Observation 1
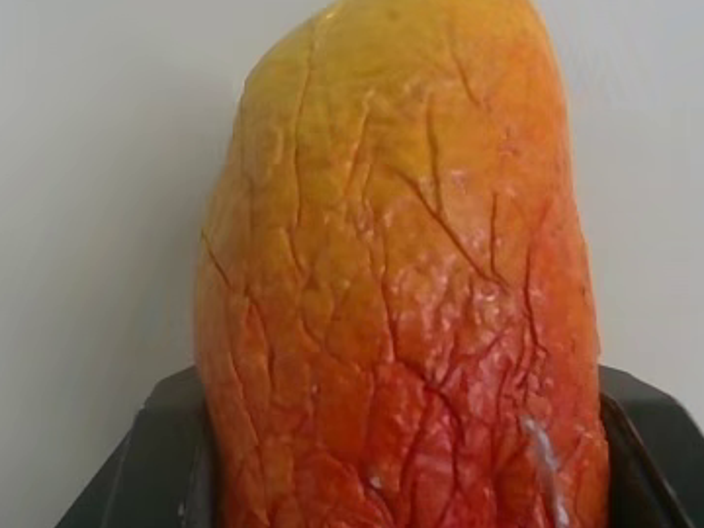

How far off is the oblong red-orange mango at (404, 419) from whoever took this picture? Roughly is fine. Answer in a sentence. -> Looking through the camera, the oblong red-orange mango at (404, 419) is about 63 mm away.
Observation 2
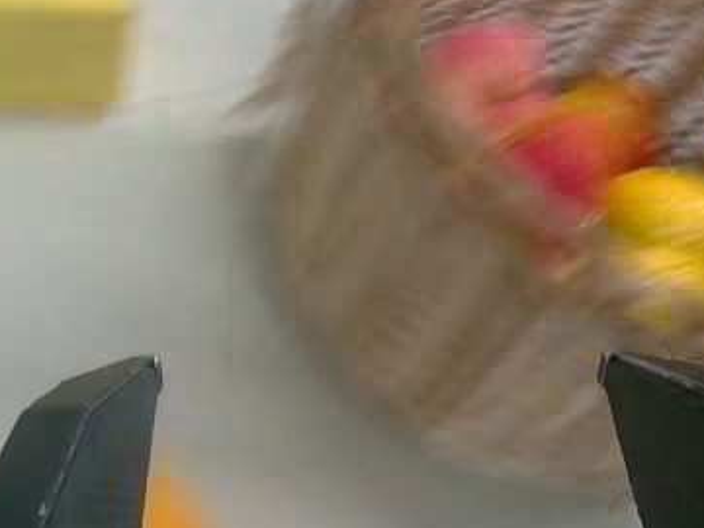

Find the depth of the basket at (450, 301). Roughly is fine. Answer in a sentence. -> From the viewpoint of this photo, the basket at (450, 301) is 212 mm away.
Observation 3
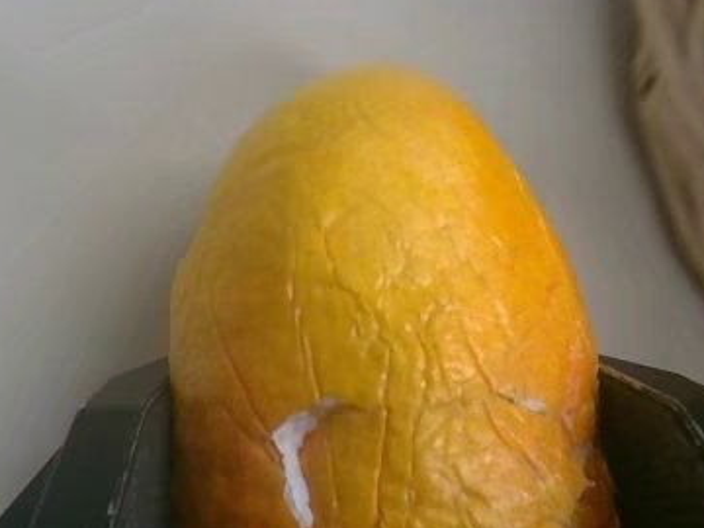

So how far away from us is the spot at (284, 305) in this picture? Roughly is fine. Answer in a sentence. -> Along the camera's viewing axis, the spot at (284, 305) is 71 mm out.
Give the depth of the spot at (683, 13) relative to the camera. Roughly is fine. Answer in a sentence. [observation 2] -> The distance between the lens and the spot at (683, 13) is 330 mm.
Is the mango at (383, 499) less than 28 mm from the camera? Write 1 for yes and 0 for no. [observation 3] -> 0
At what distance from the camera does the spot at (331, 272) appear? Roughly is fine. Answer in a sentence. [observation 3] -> The camera's distance to the spot at (331, 272) comes out to 72 mm.
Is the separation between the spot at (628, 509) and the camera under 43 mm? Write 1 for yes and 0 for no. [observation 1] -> 0
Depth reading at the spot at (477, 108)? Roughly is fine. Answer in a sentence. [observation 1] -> By my estimate, the spot at (477, 108) is 75 mm from the camera.
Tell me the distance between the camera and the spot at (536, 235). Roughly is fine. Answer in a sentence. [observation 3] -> The distance from the camera to the spot at (536, 235) is 85 mm.
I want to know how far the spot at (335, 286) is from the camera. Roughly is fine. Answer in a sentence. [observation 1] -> In camera coordinates, the spot at (335, 286) has a depth of 67 mm.
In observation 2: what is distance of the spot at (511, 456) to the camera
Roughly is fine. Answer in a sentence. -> The estimated depth of the spot at (511, 456) from the camera is 233 mm.
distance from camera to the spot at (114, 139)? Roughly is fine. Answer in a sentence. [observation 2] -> Seen from the camera, the spot at (114, 139) lies at a depth of 287 mm.
